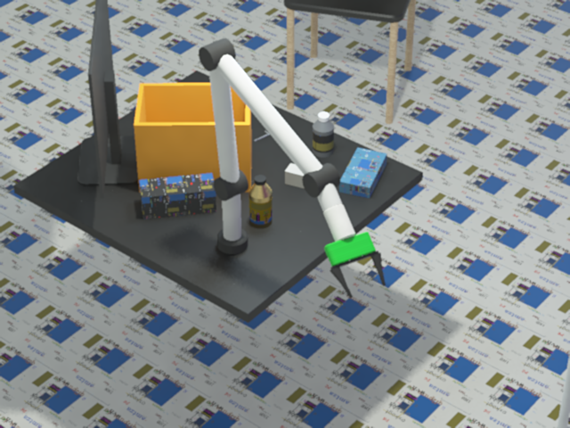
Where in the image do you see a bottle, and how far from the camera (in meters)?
[260,203], 3.627 meters

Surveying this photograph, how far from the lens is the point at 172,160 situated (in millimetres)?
3734

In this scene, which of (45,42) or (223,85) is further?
(45,42)

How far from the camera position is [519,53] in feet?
18.507

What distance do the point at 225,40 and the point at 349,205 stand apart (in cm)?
67.1

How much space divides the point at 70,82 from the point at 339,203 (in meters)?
2.504

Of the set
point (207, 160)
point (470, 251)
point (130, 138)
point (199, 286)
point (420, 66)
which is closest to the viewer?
point (199, 286)

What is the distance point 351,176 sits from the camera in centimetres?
379.8

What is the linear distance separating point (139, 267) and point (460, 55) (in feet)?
5.748

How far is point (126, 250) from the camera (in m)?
3.626

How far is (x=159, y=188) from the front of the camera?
369.4 cm

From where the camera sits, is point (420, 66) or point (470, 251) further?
point (420, 66)

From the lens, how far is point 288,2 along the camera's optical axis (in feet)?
16.566

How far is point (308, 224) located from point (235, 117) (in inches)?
15.70

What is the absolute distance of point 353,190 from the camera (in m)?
3.782

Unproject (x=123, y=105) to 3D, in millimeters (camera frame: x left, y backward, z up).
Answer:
(613, -5351, 410)

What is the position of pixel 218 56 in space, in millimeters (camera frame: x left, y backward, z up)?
(154, -3275, 365)

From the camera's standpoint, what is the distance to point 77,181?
383.3cm
